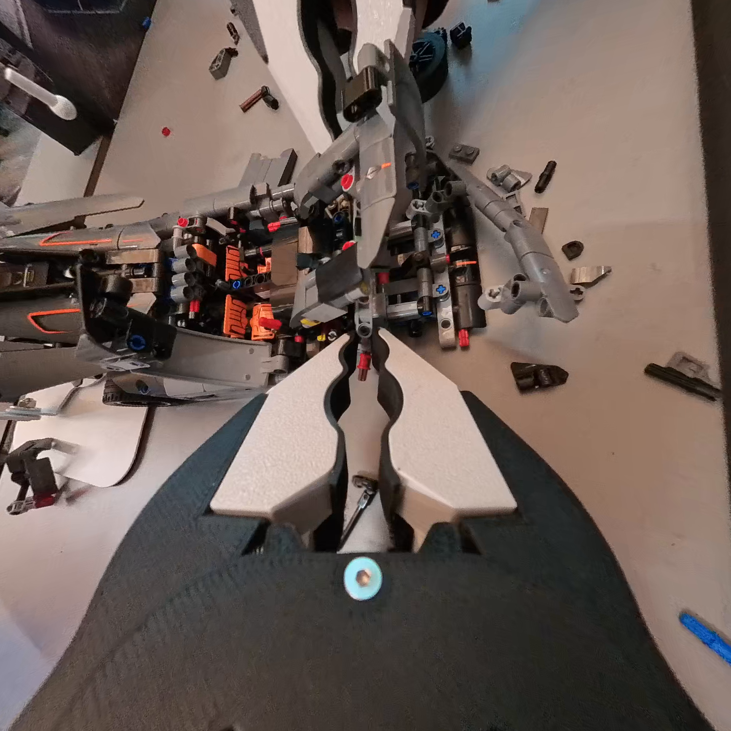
[request] the depth at the surface at (x=138, y=101) (centimeters)?
[reply] 34.6cm.
[request] The surface at (x=725, y=218) is how far from the camera (centimeters)?
[reply] 12.7cm.
[request] Compute the norm of the vector from the surface at (x=401, y=265) to the surface at (x=725, y=218). [centimeters]
[reply] 13.6cm.
[request] How much more distant from the viewpoint is the surface at (x=439, y=179) than the surface at (x=342, y=342) (centimeters)?
[reply] 4.3cm.
[request] As seen in the photo, which lies farther from the camera: the surface at (x=39, y=528) or the surface at (x=401, y=265)?
[reply] The surface at (x=39, y=528).
[request] Does the surface at (x=517, y=320) sit beyond the 29cm mark from the camera?
[reply] No.
